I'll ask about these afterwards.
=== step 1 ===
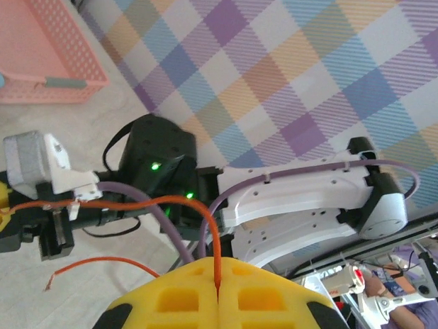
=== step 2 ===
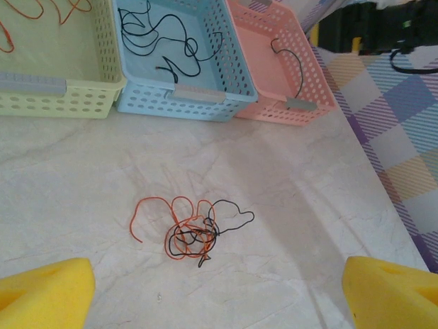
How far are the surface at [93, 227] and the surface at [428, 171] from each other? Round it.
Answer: 28 in
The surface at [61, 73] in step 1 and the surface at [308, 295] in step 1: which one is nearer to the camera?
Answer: the surface at [308, 295] in step 1
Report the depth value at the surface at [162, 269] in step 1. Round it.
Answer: 21 in
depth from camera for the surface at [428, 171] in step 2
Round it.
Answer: 26 in
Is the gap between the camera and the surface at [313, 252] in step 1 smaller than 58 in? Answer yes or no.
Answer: yes
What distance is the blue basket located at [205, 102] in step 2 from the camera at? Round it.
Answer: 16 in
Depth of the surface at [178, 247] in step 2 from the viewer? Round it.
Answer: 14 in
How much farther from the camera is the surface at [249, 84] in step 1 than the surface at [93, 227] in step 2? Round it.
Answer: 16 in
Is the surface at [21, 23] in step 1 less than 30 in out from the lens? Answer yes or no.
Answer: yes
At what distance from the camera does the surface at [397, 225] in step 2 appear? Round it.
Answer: 25 in
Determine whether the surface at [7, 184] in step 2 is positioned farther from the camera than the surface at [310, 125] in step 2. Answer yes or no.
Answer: no
